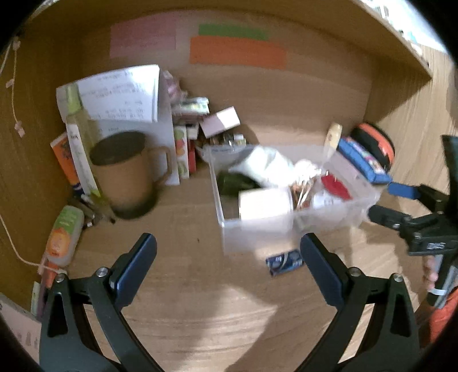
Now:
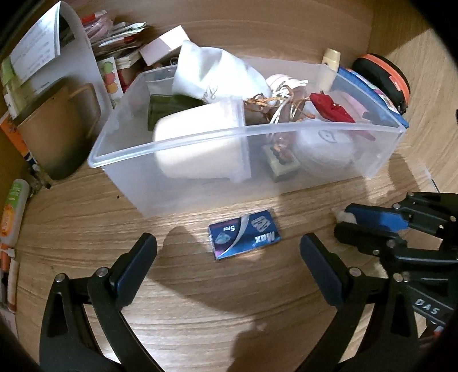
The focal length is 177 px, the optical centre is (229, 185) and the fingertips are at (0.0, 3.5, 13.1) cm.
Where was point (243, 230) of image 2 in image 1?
[285, 260]
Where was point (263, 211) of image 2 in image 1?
[295, 250]
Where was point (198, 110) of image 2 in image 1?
[264, 194]
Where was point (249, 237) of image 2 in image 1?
[289, 264]
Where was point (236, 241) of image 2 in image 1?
[282, 266]
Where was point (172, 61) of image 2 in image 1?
[225, 137]
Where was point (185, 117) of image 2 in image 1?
[258, 198]
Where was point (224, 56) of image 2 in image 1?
[277, 155]
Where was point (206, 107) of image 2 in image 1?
[268, 192]
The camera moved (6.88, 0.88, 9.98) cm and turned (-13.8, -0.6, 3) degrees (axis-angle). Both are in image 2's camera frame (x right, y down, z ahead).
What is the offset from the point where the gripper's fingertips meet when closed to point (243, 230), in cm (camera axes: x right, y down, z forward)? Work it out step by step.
Same point in image 1: (285, 260)
Lens distortion: too large to triangulate
Estimated depth ≈ 12.1 cm
Right of the camera = (x - centre x) × depth / focal length = (243 - 229) × 12.1 / 177 = 1.0 cm
Down from the camera = (y - centre y) × depth / focal length = (230 - 185) × 12.1 / 177 = 3.1 cm
From the fingertips = (right, down, depth) - fingertips = (1.0, 3.1, 12.1) - (0.0, 3.5, 13.1) = (1.0, -0.4, -1.0) cm
Would closing now pinch that exact spot? yes
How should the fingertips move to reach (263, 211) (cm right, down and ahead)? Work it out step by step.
Same point in image 1: (295, 250)
Lens distortion: too large to triangulate
Estimated depth ≈ 13.1 cm
Right of the camera = (x - centre x) × depth / focal length = (263 - 229) × 13.1 / 177 = 2.5 cm
Down from the camera = (y - centre y) × depth / focal length = (211 - 185) × 13.1 / 177 = 1.9 cm
From the fingertips = (right, down, depth) - fingertips = (2.5, 1.9, 13.1) - (0.0, 3.5, 13.1) = (2.5, -1.6, 0.0) cm
Would closing now pinch that exact spot? maybe
